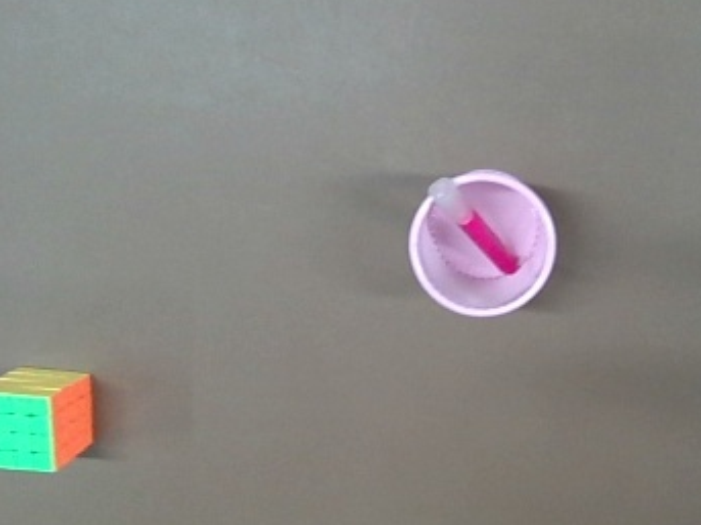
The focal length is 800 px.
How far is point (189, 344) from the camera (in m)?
0.615
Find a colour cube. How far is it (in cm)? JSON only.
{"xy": [33, 415], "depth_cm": 56.9}
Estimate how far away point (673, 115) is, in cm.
55.9
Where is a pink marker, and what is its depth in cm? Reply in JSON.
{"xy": [446, 195], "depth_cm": 47.0}
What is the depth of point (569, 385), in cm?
60.7
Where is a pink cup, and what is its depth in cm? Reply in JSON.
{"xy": [491, 297], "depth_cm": 53.5}
